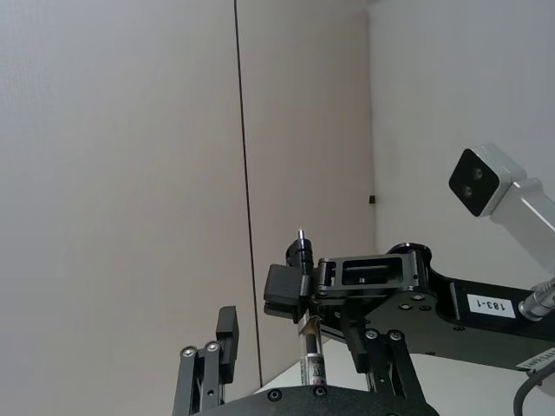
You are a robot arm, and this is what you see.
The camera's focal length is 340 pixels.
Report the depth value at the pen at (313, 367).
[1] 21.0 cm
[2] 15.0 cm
2
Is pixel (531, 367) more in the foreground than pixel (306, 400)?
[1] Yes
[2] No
2
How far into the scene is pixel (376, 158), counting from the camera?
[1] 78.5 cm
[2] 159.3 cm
1
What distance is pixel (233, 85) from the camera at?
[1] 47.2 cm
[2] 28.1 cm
1
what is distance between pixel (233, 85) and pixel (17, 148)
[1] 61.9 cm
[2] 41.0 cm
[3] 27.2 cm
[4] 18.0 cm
3
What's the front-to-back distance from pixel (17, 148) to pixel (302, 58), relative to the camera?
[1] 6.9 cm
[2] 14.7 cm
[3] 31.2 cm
3
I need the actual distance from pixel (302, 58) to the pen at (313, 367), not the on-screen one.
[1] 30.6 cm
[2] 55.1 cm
2
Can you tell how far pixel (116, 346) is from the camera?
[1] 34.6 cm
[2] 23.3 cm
1
